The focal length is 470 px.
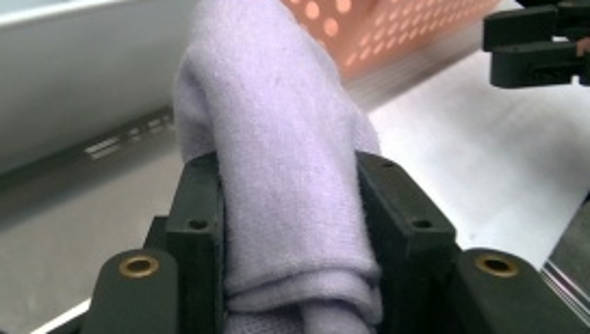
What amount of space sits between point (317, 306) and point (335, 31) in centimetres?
21.0

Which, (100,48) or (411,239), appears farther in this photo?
(100,48)

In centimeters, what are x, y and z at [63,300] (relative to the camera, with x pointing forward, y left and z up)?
(15.1, 7.8, -4.5)

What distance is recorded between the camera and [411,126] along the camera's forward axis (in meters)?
0.298

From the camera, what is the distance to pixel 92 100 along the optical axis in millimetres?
173

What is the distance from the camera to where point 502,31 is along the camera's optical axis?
12.10 inches

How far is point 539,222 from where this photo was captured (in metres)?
0.288

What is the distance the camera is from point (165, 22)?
168 mm

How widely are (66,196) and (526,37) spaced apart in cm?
28.3

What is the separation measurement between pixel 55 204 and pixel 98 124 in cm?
3.9

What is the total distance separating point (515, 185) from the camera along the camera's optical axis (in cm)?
30.2

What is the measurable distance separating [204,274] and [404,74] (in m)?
0.290

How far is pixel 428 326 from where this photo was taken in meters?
0.075

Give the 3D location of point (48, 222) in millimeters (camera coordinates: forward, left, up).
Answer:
(164, 91, -21)

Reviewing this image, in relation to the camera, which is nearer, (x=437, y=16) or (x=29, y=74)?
(x=29, y=74)

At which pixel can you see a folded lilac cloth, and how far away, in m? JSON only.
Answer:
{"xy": [289, 174], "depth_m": 0.076}

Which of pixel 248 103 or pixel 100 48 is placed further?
pixel 100 48

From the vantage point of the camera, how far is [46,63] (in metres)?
0.140
